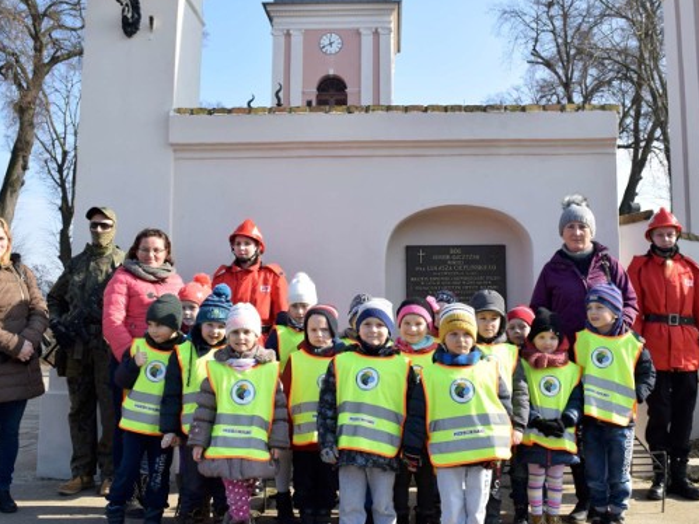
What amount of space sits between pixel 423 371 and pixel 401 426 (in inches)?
12.8

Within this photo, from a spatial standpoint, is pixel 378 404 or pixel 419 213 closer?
pixel 378 404

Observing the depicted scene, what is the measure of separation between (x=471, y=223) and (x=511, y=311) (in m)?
1.84

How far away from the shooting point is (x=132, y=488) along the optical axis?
4554mm

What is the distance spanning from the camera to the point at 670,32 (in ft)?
47.0

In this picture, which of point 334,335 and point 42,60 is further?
point 42,60

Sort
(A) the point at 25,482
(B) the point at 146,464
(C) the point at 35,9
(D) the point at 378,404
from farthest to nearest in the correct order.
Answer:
1. (C) the point at 35,9
2. (A) the point at 25,482
3. (B) the point at 146,464
4. (D) the point at 378,404

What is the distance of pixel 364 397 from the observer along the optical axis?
13.1 feet

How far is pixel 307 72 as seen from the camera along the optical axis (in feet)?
97.0

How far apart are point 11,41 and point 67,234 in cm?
676

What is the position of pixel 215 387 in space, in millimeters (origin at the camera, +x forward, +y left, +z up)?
(4085, 751, -701)

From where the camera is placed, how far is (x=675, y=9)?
46.2 feet

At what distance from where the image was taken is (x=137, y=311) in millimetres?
4969

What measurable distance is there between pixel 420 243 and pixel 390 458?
2813 millimetres

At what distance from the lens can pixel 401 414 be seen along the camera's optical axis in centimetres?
403

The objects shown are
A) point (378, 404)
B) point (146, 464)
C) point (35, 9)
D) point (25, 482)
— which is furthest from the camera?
point (35, 9)

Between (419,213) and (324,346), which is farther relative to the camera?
(419,213)

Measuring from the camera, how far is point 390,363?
408 cm

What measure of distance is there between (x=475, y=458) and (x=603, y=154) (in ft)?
11.0

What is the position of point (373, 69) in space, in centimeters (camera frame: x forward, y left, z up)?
(2942, -98, 787)

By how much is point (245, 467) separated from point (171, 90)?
12.6 ft

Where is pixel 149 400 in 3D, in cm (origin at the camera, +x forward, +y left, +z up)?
(449, 123, -85)

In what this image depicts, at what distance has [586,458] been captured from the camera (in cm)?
445
